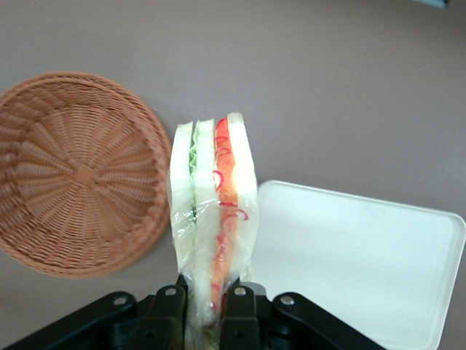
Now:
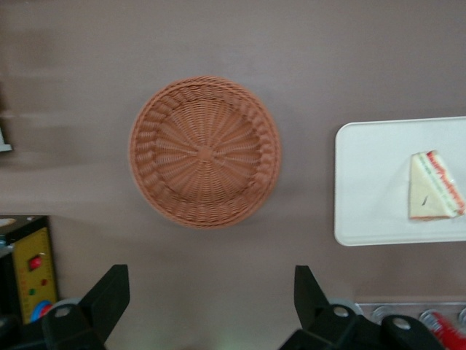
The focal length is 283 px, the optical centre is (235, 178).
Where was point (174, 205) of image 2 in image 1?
[22, 234]
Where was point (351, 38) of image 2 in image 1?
[295, 82]
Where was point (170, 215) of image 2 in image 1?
[7, 247]
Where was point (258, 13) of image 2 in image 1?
[193, 23]
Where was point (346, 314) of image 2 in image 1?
on the gripper
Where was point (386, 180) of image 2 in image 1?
[306, 259]
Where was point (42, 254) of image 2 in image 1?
out of view
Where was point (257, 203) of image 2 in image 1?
[131, 257]
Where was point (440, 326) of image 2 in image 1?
out of view
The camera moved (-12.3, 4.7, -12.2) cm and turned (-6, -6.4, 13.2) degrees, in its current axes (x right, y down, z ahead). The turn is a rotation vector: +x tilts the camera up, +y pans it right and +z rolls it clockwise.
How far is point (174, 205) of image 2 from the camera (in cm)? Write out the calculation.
Same point in image 1: (22, 234)
Lens distortion: small
Corrected for the turn = (22, 234) rotated by (6, 6.4, -13.2) degrees = (85, 240)
Disparity in x = 85 - 174 = -89 px
Pixels from centre = 85 - 235 = -150 px
Depth = (focal length * move right - pixels from centre * move ahead) / disparity = (283 * (-12.3) - (-150) * (-12.2)) / (-89) = (-3480.9 - 1830) / (-89) = -5310.9 / (-89) = 59.7 cm
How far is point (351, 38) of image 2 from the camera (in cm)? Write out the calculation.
Same point in image 1: (295, 82)
Lens distortion: small
Corrected for the turn = (295, 82) rotated by (6, 6.4, -13.2) degrees = (303, 29)
Disparity in x = 303 - 351 = -48 px
Pixels from centre = 303 - 235 = 68 px
Depth = (focal length * move right - pixels from centre * move ahead) / disparity = (283 * (-12.3) - 68 * (-12.2)) / (-48) = (-3480.9 - (-829.6)) / (-48) = -2651.3 / (-48) = 55.2 cm
